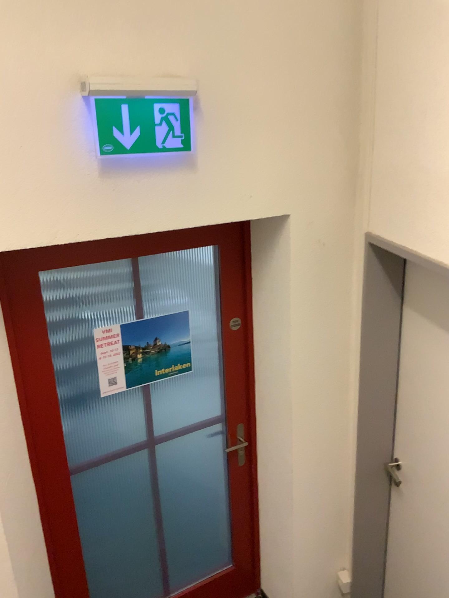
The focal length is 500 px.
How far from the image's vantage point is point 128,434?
216 centimetres

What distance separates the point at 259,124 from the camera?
5.66ft

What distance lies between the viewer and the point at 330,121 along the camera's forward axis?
1.87m

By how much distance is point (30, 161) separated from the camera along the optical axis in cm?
138

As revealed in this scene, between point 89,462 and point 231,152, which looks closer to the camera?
point 231,152

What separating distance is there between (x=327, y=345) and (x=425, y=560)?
2.95 ft

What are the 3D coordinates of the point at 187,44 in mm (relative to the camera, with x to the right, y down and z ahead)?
(-112, -763, 1535)

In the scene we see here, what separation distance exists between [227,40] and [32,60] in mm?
617

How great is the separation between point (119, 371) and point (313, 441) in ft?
2.98

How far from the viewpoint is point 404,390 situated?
2012 millimetres

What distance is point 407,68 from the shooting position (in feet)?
5.08

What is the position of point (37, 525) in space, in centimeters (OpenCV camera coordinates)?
(-71, 89, 191)

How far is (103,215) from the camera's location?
1.52m

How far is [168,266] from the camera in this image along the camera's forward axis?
316 cm

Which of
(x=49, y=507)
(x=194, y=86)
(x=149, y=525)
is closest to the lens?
(x=194, y=86)

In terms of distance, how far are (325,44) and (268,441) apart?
1704mm

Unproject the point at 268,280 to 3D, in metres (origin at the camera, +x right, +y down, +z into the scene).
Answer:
(0.19, -0.05, 2.11)

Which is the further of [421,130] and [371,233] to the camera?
[371,233]

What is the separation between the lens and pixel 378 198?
1816 mm

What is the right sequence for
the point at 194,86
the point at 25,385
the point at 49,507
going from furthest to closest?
the point at 49,507
the point at 25,385
the point at 194,86

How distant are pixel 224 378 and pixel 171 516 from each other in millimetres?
736

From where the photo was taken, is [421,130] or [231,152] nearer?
[421,130]

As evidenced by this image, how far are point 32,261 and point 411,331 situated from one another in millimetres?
1442
